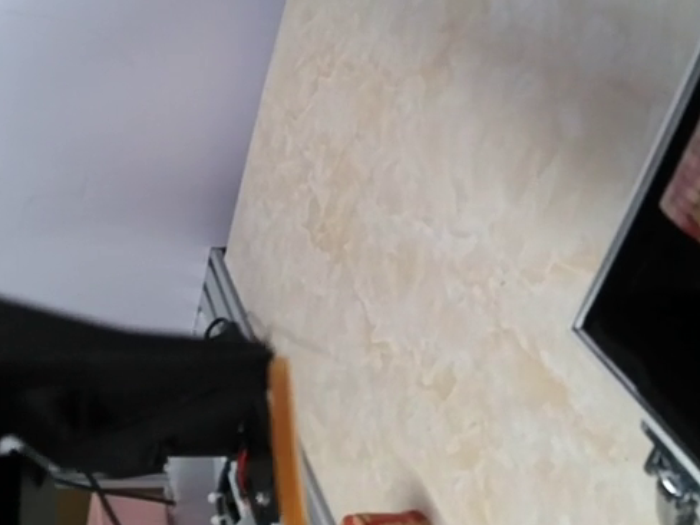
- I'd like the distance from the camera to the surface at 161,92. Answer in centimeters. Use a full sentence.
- The surface at 161,92 has a depth from the camera of 64.5 cm.
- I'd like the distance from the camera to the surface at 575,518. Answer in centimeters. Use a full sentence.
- The surface at 575,518 has a depth from the camera of 25.0 cm.
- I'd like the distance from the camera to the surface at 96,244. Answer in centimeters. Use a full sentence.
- The surface at 96,244 has a depth from the camera of 71.6 cm.
